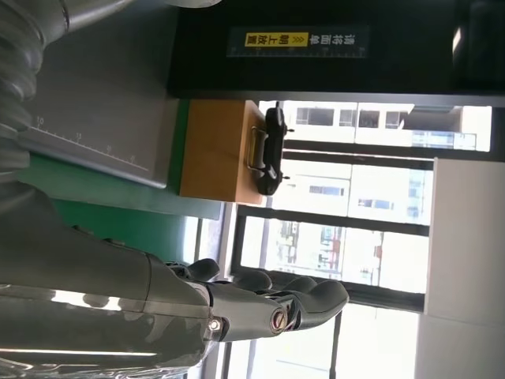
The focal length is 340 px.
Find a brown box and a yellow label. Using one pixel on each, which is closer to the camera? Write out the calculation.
Brown box: pixel (217, 179), depth ≈ 66.9 cm
Yellow label: pixel (259, 39), depth ≈ 50.3 cm
Comparison: 50.3 < 66.9
Closer to the camera: yellow label
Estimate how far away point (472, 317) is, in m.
2.425
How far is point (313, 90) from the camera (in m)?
0.474
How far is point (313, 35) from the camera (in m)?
0.480
